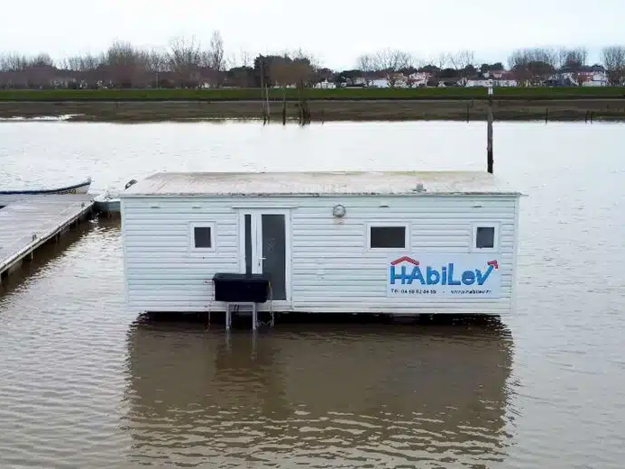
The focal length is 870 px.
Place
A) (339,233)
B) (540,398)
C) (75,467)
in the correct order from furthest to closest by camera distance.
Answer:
(339,233), (540,398), (75,467)

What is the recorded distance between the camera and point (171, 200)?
51.0 ft

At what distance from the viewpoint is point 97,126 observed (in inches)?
3023

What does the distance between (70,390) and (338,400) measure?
4.16 m

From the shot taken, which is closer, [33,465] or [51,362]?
[33,465]

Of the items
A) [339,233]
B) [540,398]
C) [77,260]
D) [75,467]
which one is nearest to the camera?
[75,467]

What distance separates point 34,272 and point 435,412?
39.6 ft

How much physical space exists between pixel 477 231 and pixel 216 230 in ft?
15.3

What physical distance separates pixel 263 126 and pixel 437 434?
65874 mm

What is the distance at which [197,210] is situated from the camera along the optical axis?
15565 mm

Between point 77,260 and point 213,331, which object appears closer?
point 213,331

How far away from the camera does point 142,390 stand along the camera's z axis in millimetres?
13497

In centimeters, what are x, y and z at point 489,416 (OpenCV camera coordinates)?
(255, 262, 1248)

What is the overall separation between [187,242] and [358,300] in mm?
3275

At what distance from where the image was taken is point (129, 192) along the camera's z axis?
15.7 meters

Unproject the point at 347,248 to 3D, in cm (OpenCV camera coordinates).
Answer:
(63, 25, 1556)

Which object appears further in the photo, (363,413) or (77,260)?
(77,260)

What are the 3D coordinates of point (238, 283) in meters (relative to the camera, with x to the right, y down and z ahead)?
(-1.30, 0.86, 15.19)

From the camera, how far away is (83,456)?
37.1 feet

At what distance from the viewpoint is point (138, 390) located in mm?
13497

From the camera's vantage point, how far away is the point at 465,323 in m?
16.3

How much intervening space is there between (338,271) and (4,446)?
6.48 meters

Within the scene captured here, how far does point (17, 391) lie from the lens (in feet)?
44.0
